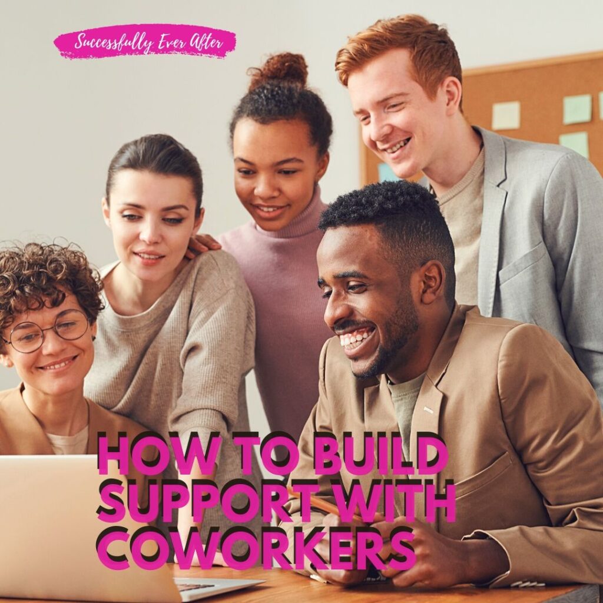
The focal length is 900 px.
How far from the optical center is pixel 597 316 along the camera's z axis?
184cm

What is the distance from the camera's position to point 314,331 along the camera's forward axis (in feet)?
7.53

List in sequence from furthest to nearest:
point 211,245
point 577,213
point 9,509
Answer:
point 211,245
point 577,213
point 9,509

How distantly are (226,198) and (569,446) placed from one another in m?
2.56

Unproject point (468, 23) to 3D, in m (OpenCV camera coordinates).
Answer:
(0.62, -1.03, 3.33)

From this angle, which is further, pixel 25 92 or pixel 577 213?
pixel 25 92

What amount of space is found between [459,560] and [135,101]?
278 centimetres

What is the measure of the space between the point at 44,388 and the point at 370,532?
2.95 ft

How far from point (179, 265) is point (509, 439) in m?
1.03

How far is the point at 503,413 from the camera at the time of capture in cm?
138

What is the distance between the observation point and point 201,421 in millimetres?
1924

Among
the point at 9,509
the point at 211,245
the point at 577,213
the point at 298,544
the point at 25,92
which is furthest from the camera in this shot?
the point at 25,92

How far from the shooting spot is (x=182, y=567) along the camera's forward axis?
1.55 meters

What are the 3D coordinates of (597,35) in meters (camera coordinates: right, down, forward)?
(1.03, -0.93, 3.13)

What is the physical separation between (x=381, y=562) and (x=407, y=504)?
217mm

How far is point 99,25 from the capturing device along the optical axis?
11.7 feet

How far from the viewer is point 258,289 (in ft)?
7.66

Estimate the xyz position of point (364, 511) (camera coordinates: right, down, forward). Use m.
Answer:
(0.09, 0.31, 1.35)

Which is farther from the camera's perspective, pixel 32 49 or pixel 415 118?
pixel 32 49

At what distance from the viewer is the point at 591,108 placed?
315 centimetres

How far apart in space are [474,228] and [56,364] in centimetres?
95

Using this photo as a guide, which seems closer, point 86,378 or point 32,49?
point 86,378

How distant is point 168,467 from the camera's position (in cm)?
210
